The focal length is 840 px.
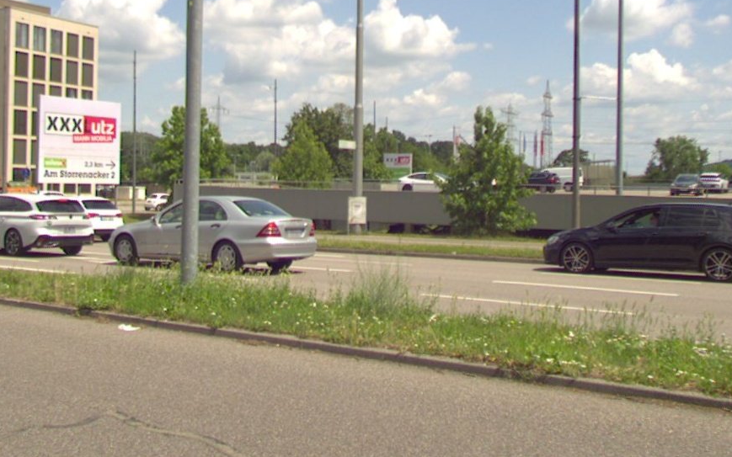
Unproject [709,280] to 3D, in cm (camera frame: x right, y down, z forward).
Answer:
(626, 89, 1611)

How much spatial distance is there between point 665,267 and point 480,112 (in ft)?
40.4

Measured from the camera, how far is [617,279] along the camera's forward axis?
15870 mm

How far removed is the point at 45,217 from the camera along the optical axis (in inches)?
719

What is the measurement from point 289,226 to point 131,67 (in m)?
47.8

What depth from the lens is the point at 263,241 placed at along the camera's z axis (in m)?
14.7

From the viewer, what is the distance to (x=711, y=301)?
476 inches

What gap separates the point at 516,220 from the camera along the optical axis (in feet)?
89.3

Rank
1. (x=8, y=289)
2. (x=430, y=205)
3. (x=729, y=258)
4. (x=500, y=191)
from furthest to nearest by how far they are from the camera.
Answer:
1. (x=430, y=205)
2. (x=500, y=191)
3. (x=729, y=258)
4. (x=8, y=289)

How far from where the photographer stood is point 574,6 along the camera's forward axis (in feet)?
81.3

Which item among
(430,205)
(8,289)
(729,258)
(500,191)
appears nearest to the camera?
(8,289)

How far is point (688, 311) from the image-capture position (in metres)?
10.9

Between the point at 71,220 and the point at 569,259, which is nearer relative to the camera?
the point at 569,259

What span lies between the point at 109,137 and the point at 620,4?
26274mm

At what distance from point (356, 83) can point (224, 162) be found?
30.4 meters

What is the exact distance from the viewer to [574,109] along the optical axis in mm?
24989

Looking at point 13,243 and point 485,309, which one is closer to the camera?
point 485,309

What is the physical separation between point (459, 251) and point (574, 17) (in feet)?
27.1

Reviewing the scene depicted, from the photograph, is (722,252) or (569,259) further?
(569,259)

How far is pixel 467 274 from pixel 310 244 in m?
3.06

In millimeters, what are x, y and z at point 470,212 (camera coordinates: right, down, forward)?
(3385, -555, 28059)

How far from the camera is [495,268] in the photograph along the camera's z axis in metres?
18.5

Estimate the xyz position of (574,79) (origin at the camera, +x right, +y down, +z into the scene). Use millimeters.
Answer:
(6024, -4261, 24891)
